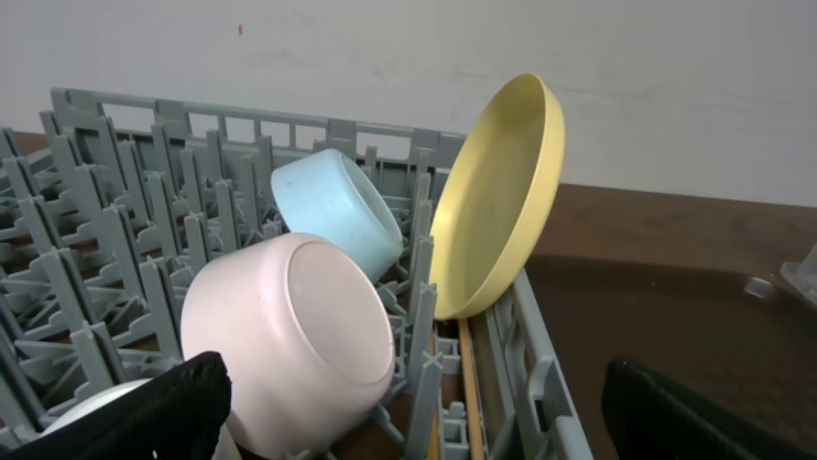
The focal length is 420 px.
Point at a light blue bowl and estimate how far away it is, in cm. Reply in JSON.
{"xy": [333, 208], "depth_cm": 27.1}
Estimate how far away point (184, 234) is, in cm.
39.5
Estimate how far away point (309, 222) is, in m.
0.27
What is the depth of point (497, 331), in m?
0.27
